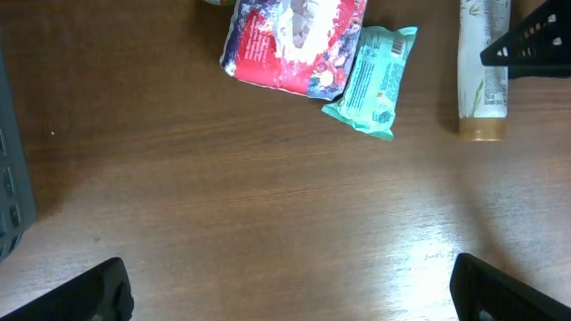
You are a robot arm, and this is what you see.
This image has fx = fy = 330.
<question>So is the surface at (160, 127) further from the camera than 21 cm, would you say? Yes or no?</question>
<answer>Yes.</answer>
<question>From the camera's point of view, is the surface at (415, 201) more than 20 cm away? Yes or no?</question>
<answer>Yes.</answer>
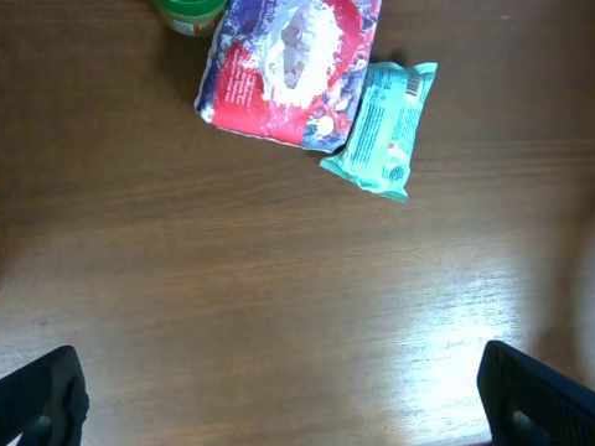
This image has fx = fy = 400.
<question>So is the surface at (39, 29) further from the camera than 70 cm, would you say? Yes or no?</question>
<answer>No.</answer>
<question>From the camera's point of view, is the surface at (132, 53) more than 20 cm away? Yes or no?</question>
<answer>Yes.</answer>
